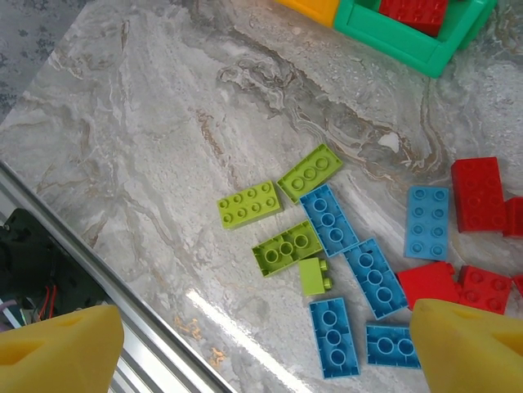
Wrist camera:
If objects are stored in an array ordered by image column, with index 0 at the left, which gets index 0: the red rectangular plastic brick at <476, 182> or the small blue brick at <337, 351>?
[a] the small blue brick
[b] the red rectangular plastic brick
[a] the small blue brick

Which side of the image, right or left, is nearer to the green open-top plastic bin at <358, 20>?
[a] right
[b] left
[a] right

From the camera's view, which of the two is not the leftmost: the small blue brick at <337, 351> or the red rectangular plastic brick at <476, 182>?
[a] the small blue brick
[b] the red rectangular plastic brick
[b] the red rectangular plastic brick

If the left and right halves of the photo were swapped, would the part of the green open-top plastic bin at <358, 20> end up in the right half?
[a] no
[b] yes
[a] no

